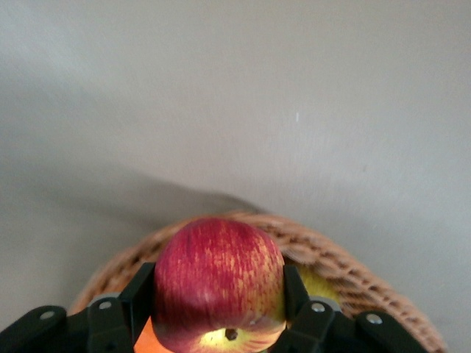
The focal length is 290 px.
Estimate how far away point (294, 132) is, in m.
0.25
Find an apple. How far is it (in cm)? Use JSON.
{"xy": [219, 283], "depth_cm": 11.8}
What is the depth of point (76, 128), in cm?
22.8
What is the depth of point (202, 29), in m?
0.23
